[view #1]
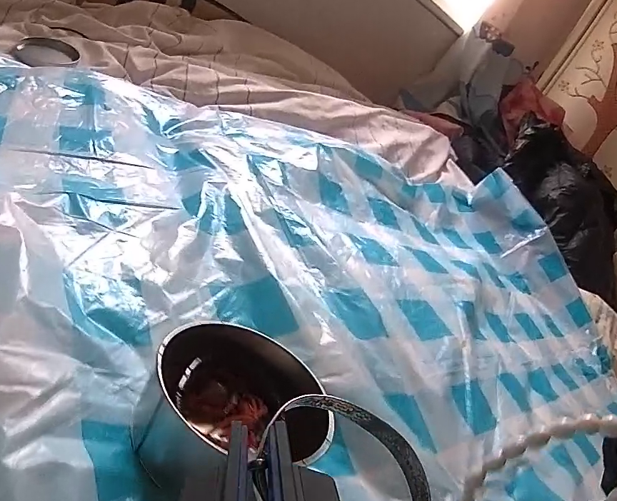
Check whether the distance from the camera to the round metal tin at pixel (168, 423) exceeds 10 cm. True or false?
True
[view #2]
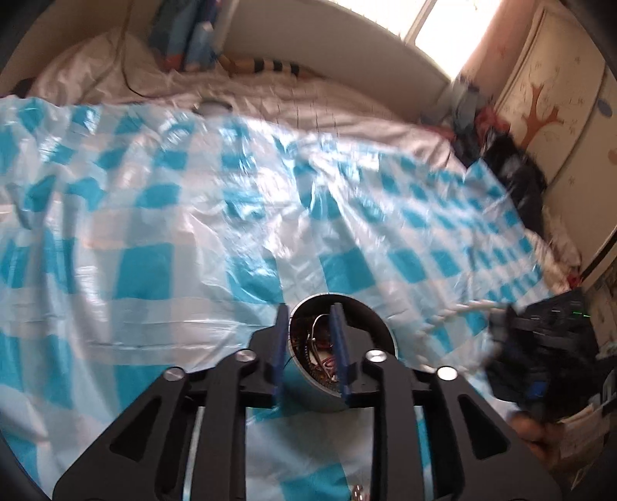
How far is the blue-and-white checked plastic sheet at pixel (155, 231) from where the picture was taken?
20.1 cm
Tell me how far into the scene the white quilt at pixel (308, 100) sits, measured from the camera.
67.0 cm
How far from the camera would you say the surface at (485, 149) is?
70.4 cm
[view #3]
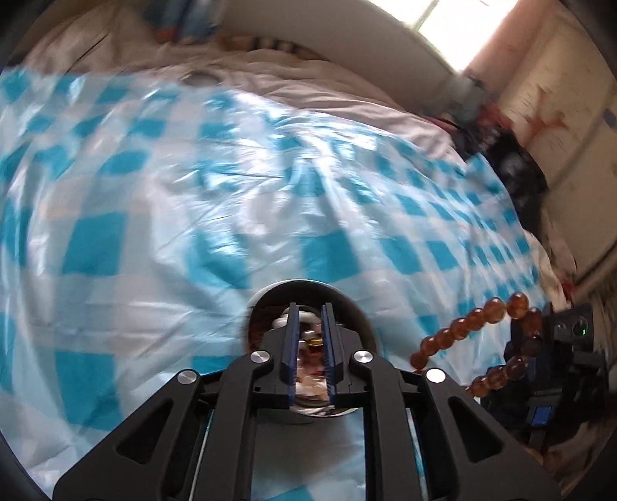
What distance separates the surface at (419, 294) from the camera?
25.3 cm
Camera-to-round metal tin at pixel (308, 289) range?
16.7 cm
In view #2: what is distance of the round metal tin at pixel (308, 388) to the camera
15.0 cm
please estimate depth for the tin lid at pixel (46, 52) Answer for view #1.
50.3 cm
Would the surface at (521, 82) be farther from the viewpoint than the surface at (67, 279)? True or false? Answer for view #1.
True
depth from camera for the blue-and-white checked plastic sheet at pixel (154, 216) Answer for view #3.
16.7 cm
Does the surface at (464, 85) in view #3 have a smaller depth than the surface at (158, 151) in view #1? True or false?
False
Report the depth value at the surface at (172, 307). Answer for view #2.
17.0 cm
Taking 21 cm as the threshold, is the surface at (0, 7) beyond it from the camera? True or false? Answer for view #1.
True
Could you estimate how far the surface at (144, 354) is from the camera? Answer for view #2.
13.8 cm
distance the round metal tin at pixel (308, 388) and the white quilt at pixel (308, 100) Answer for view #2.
78.8 cm
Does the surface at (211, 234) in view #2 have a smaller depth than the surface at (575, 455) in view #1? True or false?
True
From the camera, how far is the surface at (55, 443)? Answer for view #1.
16.1 cm
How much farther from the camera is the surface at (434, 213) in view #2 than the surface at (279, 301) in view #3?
34.0 cm
